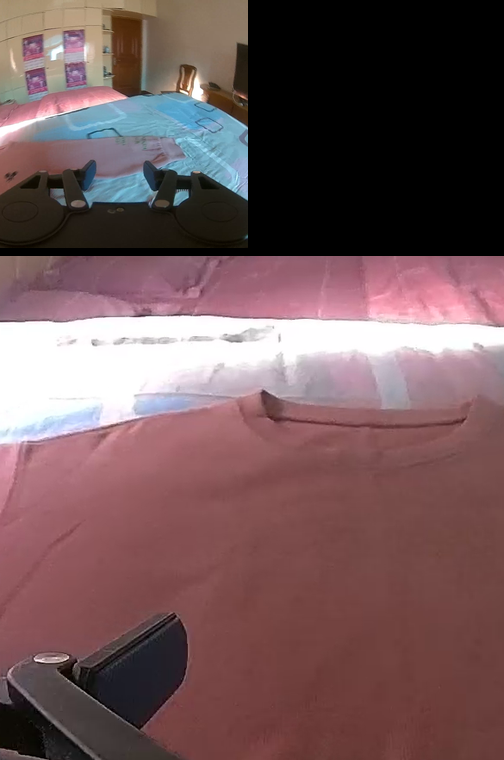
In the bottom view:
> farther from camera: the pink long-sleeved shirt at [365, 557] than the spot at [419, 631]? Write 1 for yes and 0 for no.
1
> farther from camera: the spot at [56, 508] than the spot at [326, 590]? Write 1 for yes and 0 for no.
1
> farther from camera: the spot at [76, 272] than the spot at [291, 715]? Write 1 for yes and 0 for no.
1
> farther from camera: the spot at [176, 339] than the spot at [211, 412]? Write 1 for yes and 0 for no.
1
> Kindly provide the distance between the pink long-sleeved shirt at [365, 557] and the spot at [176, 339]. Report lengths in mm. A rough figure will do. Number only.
356
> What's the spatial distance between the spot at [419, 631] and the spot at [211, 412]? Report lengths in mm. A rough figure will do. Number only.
256
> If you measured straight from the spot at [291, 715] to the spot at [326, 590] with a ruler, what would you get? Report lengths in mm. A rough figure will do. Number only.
82
